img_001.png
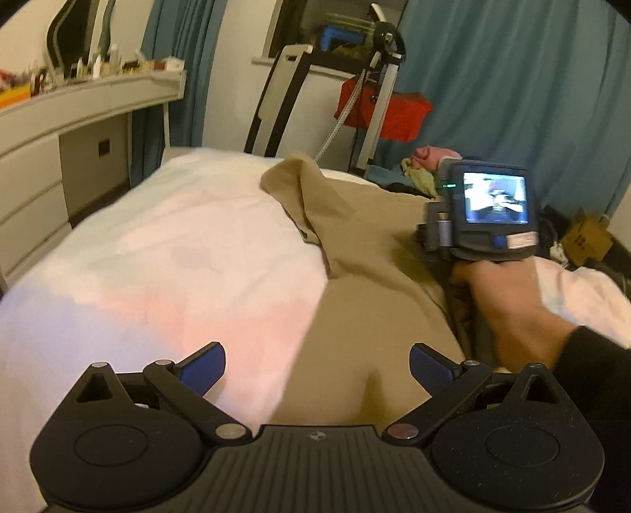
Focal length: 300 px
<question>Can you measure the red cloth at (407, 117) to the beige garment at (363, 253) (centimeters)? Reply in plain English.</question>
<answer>roughly 95.8 centimeters</answer>
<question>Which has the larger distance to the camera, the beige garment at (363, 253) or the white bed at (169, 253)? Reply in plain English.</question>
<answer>That would be the beige garment.</answer>
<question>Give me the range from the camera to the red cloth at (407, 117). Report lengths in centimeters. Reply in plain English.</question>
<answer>Approximately 100.9 centimeters.</answer>
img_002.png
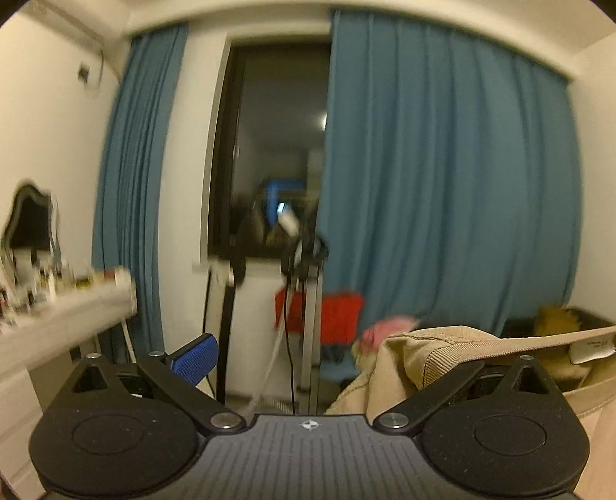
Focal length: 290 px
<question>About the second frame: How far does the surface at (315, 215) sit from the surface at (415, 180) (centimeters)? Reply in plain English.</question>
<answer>~57.0 centimeters</answer>
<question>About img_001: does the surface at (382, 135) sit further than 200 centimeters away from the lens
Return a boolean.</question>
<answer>false</answer>
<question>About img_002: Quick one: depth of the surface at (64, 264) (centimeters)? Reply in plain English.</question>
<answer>Approximately 113.5 centimeters.</answer>
